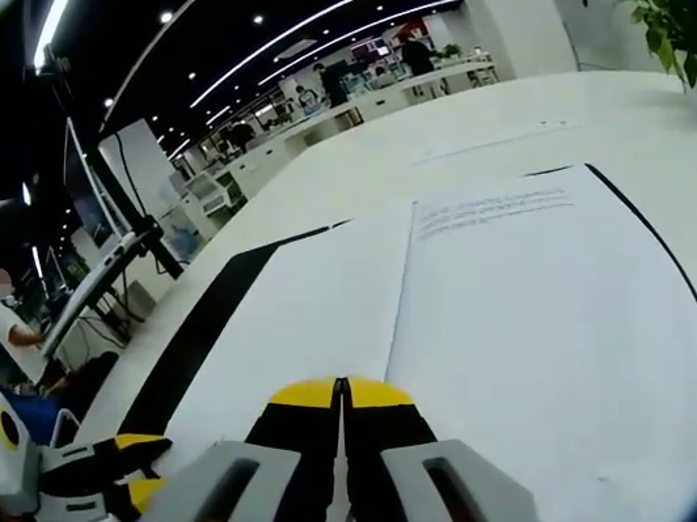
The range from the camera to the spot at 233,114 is 505.2 cm.
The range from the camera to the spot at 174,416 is 17.5 cm.
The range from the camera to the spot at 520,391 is 9.1 cm.
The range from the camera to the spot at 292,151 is 244.8 cm.
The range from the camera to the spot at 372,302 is 18.2 cm.
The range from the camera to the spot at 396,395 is 9.3 cm.
